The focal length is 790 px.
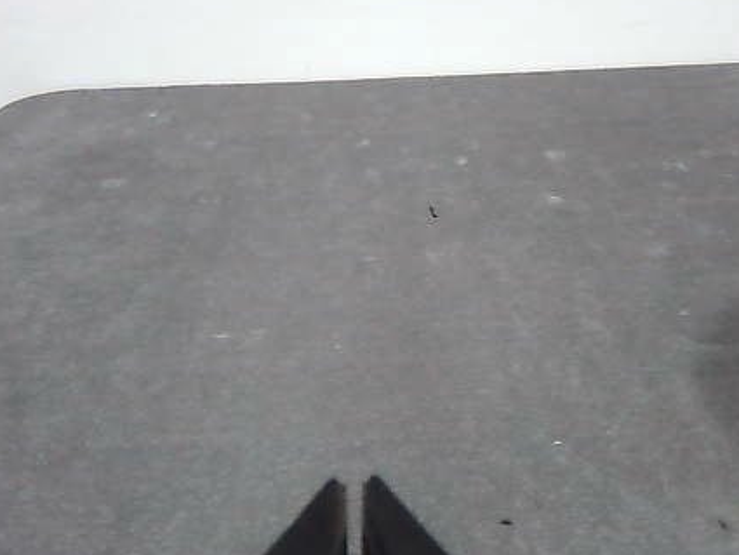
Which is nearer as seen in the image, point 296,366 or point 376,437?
point 376,437

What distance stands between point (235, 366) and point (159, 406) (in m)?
0.039

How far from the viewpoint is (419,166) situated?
0.545 metres

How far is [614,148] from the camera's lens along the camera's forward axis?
560 mm

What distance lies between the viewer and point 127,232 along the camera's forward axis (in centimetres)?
46.8

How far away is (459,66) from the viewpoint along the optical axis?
0.714 meters

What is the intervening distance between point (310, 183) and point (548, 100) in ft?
0.788

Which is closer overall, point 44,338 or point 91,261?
point 44,338

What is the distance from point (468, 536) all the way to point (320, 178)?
31.5 cm

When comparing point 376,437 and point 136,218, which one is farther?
point 136,218

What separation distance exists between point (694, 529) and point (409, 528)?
7.90 inches

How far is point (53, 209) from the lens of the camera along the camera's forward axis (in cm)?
49.7

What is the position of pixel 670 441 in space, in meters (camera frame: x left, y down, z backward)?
(-0.115, 0.063, -0.303)

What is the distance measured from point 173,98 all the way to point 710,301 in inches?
18.79

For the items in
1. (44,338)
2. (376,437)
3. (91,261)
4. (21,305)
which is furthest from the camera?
(91,261)

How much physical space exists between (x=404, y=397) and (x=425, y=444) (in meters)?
0.030

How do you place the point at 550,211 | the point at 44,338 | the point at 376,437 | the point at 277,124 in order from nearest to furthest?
the point at 376,437 → the point at 44,338 → the point at 550,211 → the point at 277,124

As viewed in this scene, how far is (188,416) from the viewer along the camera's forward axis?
1.055 ft

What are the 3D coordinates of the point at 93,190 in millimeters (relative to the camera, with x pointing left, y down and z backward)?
(183, -57, -523)

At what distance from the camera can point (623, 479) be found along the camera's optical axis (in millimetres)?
286

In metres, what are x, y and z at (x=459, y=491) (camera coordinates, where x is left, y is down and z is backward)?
(-0.033, 0.077, -0.283)

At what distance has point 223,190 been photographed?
0.518 meters

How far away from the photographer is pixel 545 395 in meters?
0.328
